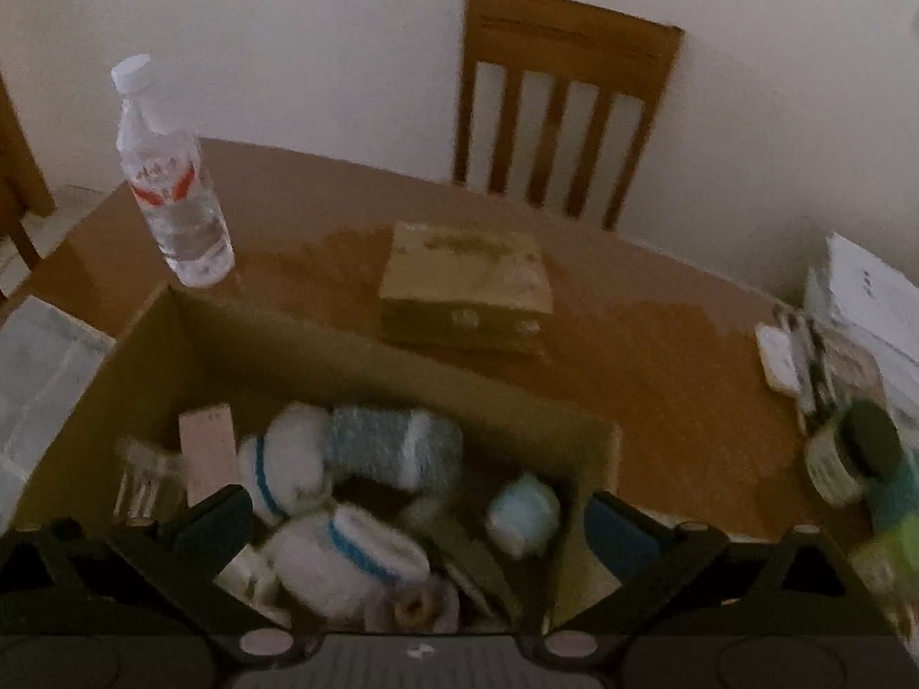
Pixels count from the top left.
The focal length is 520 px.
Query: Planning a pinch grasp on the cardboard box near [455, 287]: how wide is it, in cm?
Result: 12.8 cm
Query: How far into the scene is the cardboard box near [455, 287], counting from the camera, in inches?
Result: 14.9 in
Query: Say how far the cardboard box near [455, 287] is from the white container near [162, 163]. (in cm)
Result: 24.5 cm
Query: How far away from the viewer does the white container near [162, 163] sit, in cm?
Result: 32.6 cm
